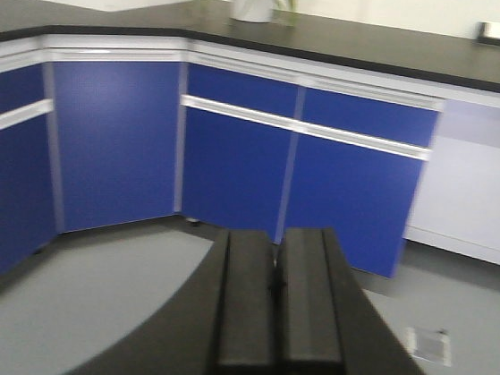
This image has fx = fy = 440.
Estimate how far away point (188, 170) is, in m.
1.578
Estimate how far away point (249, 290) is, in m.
0.091
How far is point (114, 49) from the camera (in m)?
1.309
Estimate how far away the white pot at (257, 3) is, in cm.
160.7
